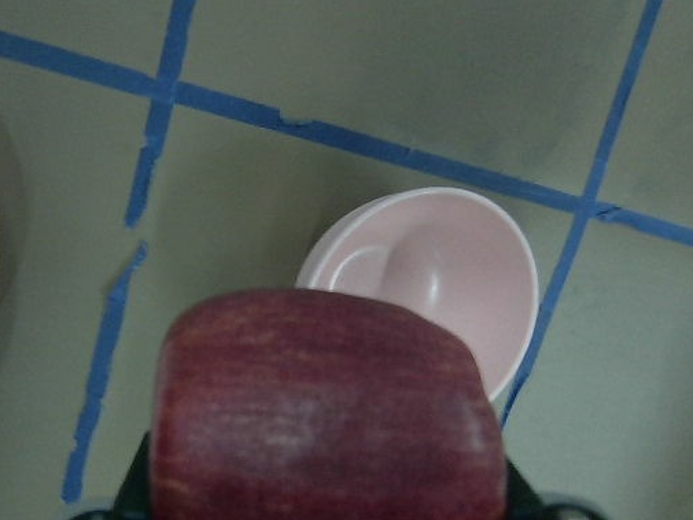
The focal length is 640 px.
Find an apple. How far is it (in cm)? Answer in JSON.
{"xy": [328, 467], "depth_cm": 10.8}
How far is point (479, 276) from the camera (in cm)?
32.6
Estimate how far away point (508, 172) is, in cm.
34.5
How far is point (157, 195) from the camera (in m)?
0.296
